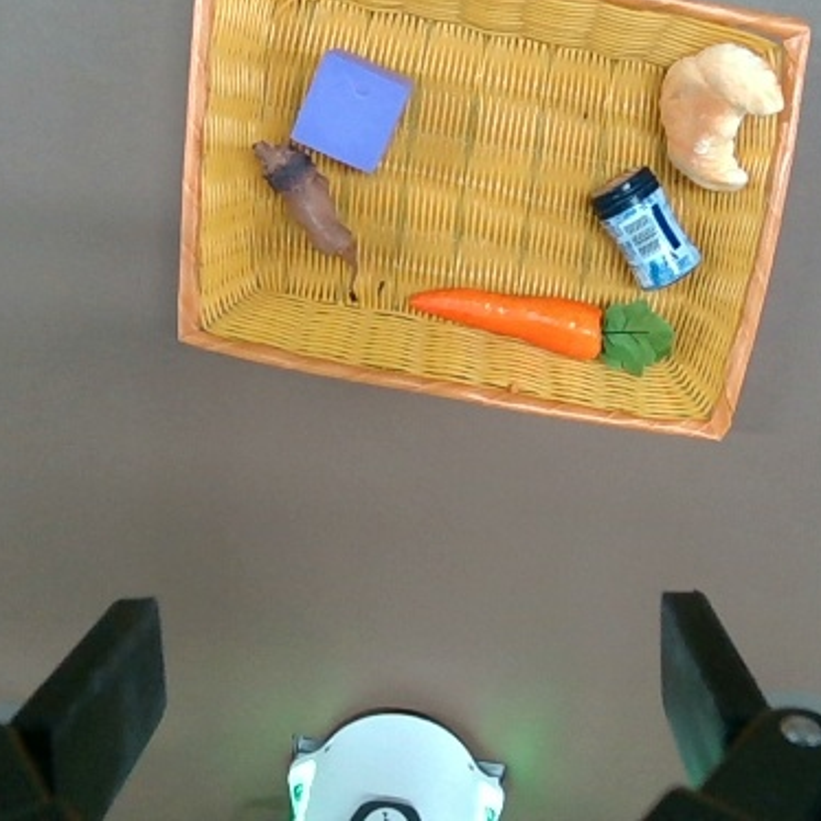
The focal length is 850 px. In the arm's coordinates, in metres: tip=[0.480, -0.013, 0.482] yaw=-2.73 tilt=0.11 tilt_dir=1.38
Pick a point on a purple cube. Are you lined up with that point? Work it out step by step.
Purple cube: pixel (356, 102)
Where the gripper would land: (489, 244)
Gap right in the image ≈ -0.084 m
Gap up in the image ≈ 0.103 m
Image right, in the arm's axes = (cos(yaw), sin(yaw)) = (cos(-2.73), sin(-2.73)) = (-0.916, -0.400)
Image up, in the arm's axes = (-sin(yaw), cos(yaw)) = (0.400, -0.916)
Move = gap right × image right + gap up × image up = -0.084 × (-0.916, -0.400) + 0.103 × (0.400, -0.916) = (0.118, -0.061) m
Goal = tip + move = (0.480, -0.013) + (0.118, -0.061) = (0.598, -0.074) m
Length of the move = √(0.118² + (-0.061)²) = 0.133 m
Lined up (within 0.02 m)? 0.133 ≥ 0.02, so no
